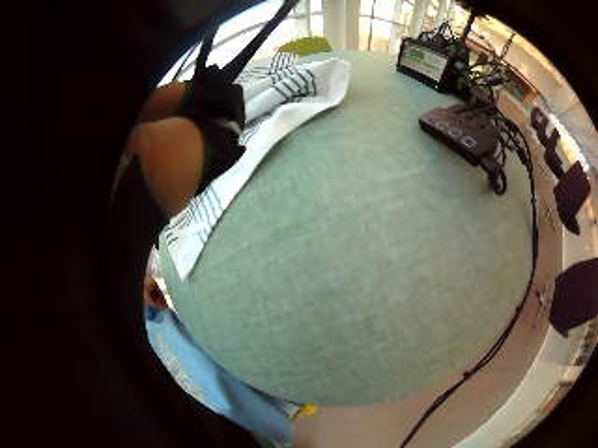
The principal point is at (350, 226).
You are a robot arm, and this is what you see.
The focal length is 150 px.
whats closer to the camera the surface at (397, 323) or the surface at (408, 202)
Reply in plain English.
The surface at (397, 323) is the nearer one.
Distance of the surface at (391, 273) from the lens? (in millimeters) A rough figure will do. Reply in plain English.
112 mm.
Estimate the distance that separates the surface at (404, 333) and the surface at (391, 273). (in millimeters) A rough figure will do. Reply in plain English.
Roughly 53 mm in a straight line.
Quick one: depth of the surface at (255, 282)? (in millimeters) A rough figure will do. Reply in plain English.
110 mm or so.
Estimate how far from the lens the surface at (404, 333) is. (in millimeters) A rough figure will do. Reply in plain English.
About 99 mm from the camera.
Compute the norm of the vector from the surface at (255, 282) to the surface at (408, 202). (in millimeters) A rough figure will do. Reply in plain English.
Looks like 150 mm.
